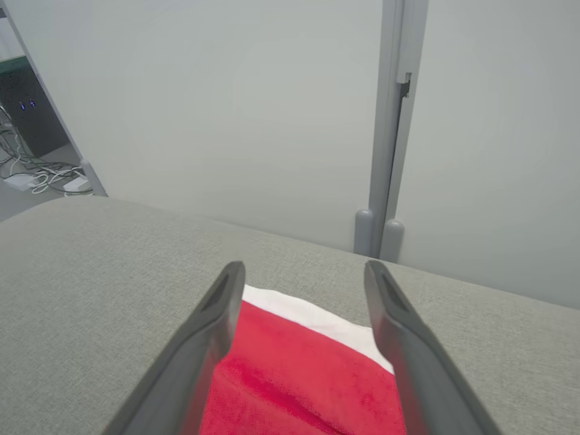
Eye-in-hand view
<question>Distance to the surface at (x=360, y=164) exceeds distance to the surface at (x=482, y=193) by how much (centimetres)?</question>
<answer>10 cm</answer>
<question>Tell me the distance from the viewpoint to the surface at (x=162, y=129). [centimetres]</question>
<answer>81 cm</answer>
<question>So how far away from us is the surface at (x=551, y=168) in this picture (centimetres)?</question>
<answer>43 cm</answer>
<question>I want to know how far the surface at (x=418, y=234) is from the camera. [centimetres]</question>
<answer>60 cm</answer>
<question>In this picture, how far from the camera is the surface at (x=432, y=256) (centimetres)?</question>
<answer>61 cm</answer>
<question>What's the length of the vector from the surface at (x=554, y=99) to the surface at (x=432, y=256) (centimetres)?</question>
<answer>33 cm</answer>
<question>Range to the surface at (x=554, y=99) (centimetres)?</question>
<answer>39 cm</answer>
